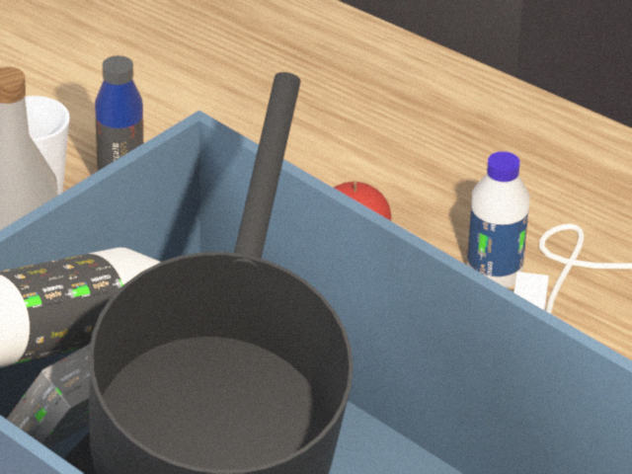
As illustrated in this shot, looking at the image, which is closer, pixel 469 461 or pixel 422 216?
pixel 469 461

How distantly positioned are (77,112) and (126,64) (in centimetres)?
19.7

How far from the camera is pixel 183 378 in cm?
210.5

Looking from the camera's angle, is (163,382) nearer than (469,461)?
Yes

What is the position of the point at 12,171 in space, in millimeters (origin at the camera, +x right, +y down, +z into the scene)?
(-261, -56, 2256)

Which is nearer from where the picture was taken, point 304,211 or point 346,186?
point 304,211

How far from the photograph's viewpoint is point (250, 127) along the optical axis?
105.41 inches

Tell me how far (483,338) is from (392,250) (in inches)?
4.27

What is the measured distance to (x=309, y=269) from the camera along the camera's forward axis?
2.31 m

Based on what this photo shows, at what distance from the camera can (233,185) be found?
232.6 centimetres

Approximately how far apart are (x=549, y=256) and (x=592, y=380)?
0.42m

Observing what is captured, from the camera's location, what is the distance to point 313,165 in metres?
2.63

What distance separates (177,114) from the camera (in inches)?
106.02

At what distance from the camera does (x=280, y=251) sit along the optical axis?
232.3 cm

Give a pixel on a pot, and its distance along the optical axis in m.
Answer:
(222, 353), 2.122 m

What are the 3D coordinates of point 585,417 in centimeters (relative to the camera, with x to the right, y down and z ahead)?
(21.9, 14.7, 213.7)

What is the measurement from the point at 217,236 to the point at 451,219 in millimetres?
292

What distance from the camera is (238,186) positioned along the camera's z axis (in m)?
2.32
